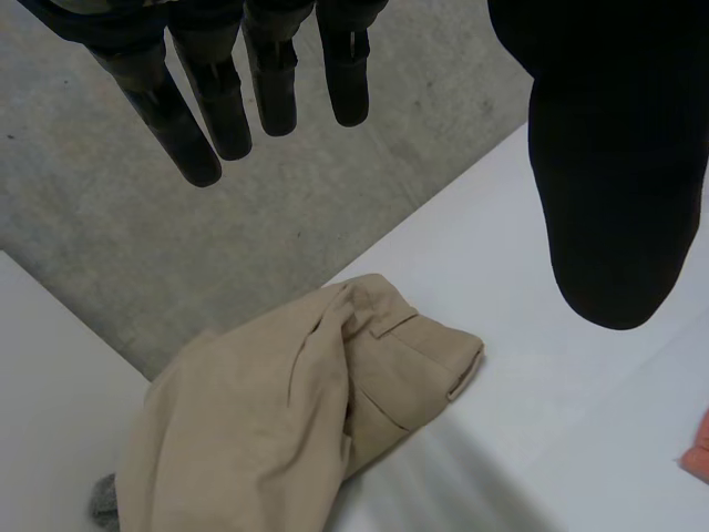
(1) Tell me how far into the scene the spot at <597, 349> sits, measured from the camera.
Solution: 0.332 m
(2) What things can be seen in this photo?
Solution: Black robot fingers, beige cloth, white surfaces, grey floor, bits of grey and coral material
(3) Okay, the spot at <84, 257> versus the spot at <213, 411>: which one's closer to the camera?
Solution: the spot at <213, 411>
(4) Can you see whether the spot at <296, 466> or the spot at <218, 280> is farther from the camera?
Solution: the spot at <218, 280>
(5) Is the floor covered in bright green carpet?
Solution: No, it's bare, grey and concrete-like.
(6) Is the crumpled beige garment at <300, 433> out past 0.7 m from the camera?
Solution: nope
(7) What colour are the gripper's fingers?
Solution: The gripper's fingers are black.
